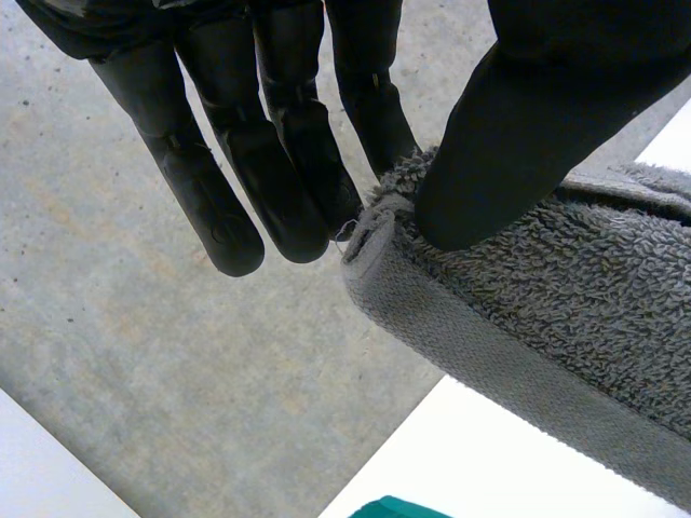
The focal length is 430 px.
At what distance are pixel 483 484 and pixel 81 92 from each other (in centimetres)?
74.4

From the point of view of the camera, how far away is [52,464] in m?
0.546

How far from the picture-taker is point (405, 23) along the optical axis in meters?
0.721

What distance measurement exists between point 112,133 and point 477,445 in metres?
0.660

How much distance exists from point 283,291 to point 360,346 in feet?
0.491

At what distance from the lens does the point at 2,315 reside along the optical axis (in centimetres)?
59.2

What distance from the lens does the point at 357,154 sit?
69.3 cm

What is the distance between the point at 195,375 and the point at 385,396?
29.5cm

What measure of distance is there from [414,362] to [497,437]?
233mm

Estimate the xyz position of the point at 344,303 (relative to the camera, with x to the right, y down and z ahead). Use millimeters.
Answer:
(-3, 66, 676)

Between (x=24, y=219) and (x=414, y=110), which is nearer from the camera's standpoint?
(x=24, y=219)

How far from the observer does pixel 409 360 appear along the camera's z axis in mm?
687

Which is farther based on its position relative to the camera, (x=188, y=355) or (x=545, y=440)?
(x=188, y=355)

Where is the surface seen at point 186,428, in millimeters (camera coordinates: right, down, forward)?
(-237, 247, 624)

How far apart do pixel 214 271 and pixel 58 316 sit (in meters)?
0.226

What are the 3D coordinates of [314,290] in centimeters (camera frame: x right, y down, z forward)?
(-5.0, 4.4, 66.8)

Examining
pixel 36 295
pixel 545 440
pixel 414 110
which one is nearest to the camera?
pixel 545 440

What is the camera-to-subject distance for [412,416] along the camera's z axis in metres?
0.664

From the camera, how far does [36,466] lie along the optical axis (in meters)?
0.526

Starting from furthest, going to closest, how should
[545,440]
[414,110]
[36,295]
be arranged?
[414,110] → [36,295] → [545,440]

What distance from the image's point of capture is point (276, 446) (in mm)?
644

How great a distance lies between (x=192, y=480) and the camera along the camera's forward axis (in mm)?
621

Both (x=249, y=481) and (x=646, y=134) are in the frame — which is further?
(x=646, y=134)
